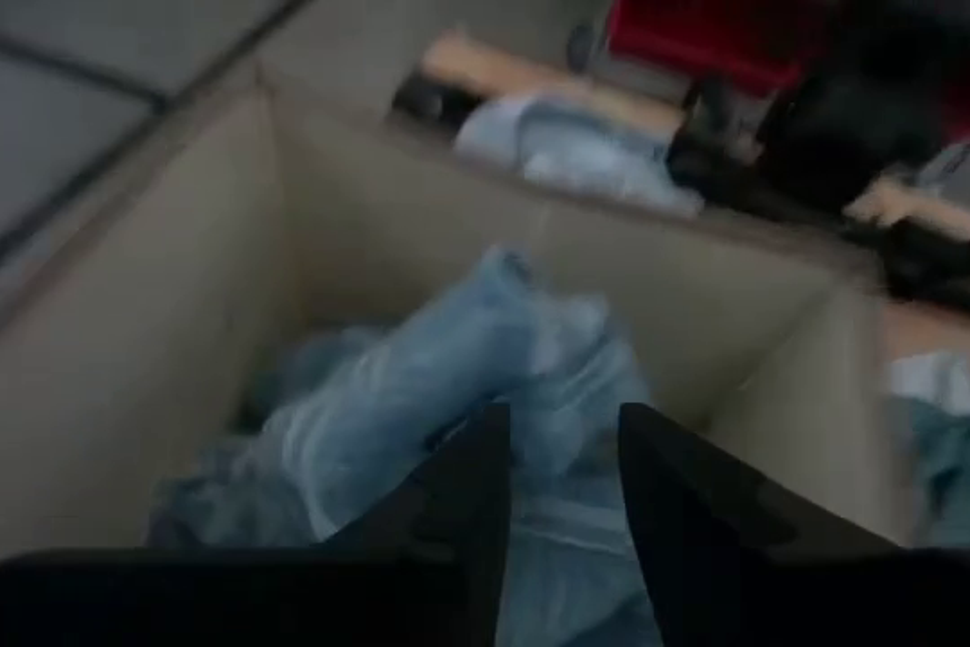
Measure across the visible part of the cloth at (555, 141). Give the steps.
Actual span ~ 16.0 cm
Opposite edges: (476, 111), (700, 198)
Span in the image = sqrt((700 - 476)**2 + (198 - 111)**2) = 240 px
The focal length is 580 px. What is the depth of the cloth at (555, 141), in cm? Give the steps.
Depth = focal length * actual span / span in the image = 580 * 16.0 / 240 = 38.7 cm
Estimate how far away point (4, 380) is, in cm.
17.2
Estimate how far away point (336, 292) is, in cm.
32.7
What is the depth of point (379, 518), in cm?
6.4
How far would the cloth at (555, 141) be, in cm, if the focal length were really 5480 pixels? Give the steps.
Depth = focal length * actual span / span in the image = 5480 * 16.0 / 240 = 365.3 cm
